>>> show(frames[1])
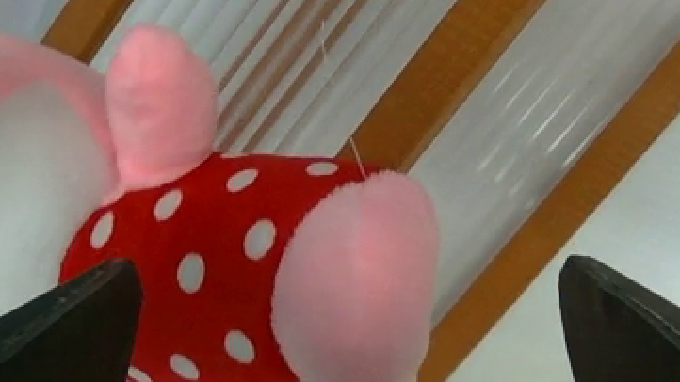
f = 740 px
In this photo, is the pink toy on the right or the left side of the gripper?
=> left
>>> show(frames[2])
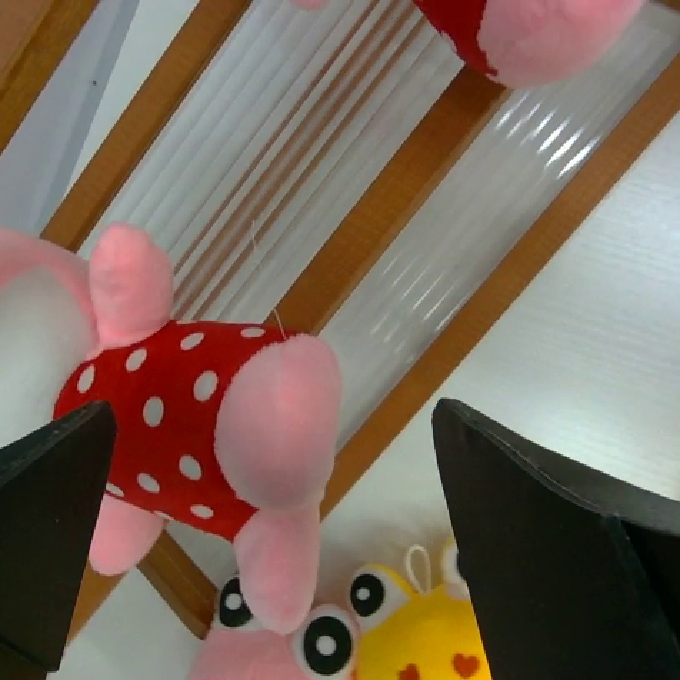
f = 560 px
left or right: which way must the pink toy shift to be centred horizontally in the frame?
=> right
